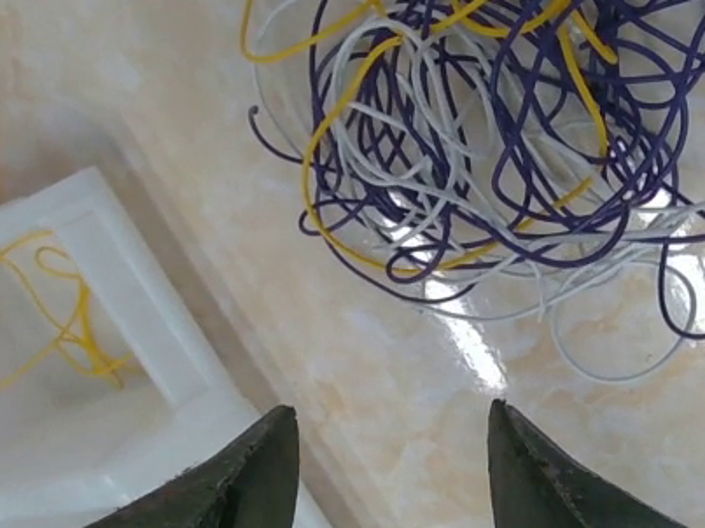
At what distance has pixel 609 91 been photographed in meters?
0.20

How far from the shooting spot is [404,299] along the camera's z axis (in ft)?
0.93

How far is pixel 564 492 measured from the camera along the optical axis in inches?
3.53

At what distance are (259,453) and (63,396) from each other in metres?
0.35

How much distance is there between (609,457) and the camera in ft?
0.90

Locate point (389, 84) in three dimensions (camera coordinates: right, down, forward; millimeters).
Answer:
(11, -49, 194)

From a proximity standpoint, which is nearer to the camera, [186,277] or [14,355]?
[186,277]

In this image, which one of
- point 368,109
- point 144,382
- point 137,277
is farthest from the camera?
point 144,382

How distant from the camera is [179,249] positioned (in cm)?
32.6

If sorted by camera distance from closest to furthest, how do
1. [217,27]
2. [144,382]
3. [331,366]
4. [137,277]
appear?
1. [217,27]
2. [137,277]
3. [331,366]
4. [144,382]

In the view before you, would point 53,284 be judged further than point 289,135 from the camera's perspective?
Yes

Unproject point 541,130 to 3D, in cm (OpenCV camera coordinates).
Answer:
(6.0, -4.2, 21.8)

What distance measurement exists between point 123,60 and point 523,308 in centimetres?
18.8

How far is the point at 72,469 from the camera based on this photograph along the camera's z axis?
315mm

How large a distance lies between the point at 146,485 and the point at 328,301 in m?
0.12

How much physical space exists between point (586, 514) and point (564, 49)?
0.12m

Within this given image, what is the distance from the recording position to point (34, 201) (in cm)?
28.1

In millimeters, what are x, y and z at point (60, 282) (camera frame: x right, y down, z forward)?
(-151, 10, 369)

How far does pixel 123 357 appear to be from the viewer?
14.79 inches

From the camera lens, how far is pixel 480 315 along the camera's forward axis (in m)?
0.27

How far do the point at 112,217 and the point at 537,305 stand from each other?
175 mm

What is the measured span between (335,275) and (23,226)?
12.3cm

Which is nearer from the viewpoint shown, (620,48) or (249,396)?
(620,48)
